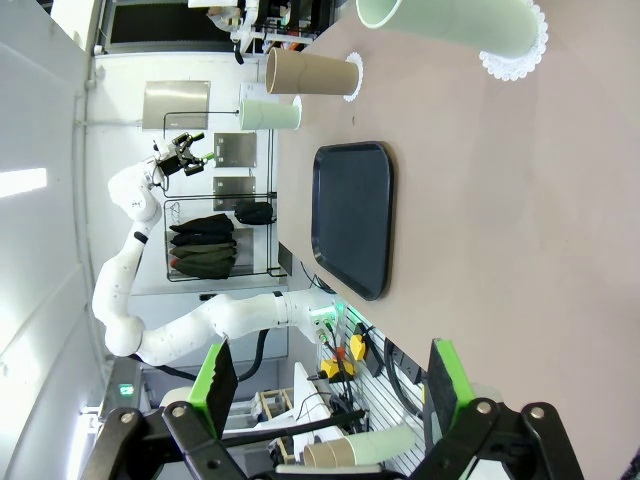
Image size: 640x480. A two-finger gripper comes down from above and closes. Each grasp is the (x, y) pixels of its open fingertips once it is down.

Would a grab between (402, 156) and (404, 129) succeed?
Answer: No

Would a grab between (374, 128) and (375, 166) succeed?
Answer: Yes

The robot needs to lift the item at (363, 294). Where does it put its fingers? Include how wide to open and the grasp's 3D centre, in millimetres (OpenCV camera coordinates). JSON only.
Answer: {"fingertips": [[378, 135], [378, 159]], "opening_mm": 39, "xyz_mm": [91, -170, 558]}

